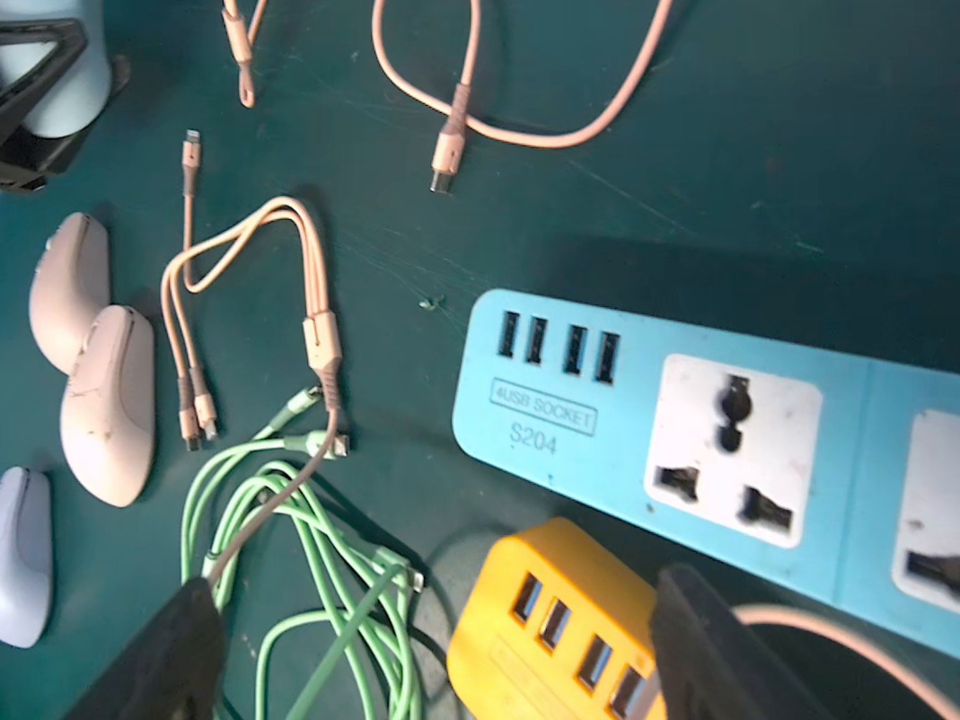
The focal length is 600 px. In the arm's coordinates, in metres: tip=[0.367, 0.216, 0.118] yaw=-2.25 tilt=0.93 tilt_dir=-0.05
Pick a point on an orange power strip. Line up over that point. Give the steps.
Orange power strip: at (557, 645)
Spot straight below the gripper: (653, 537)
Offset right in the picture ≈ -0.017 m
Offset up in the picture ≈ -0.024 m
Picture right, in the arm's axes = (cos(yaw), sin(yaw)) = (cos(-2.25), sin(-2.25)) = (-0.628, -0.778)
Picture up, in the arm's axes = (-sin(yaw), cos(yaw)) = (0.778, -0.628)
Move = offset right · picture right + offset up · picture up = -0.017 · (-0.628, -0.778) + (-0.024) · (0.778, -0.628) = (-0.008, 0.028) m
Goal = tip + move = (0.367, 0.216) + (-0.008, 0.028) = (0.359, 0.244) m
Length of the move = √((-0.008)² + 0.028²) = 0.029 m
Lined up to begin with (within 0.02 m)? 0.029 ≥ 0.02, so no
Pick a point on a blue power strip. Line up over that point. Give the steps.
Blue power strip: at (867, 479)
Spot straight below the gripper: (653, 537)
Offset right in the picture ≈ 0.055 m
Offset up in the picture ≈ 0.019 m
Picture right, in the arm's axes = (cos(yaw), sin(yaw)) = (cos(-2.25), sin(-2.25)) = (-0.628, -0.778)
Picture up, in the arm's axes = (-sin(yaw), cos(yaw)) = (0.778, -0.628)
Move = offset right · picture right + offset up · picture up = 0.055 · (-0.628, -0.778) + 0.019 · (0.778, -0.628) = (-0.020, -0.055) m
Goal = tip + move = (0.367, 0.216) + (-0.020, -0.055) = (0.347, 0.161) m
Length of the move = √((-0.020)² + (-0.055)²) = 0.059 m
Lined up to begin with (within 0.02 m)? 0.059 ≥ 0.02, so no
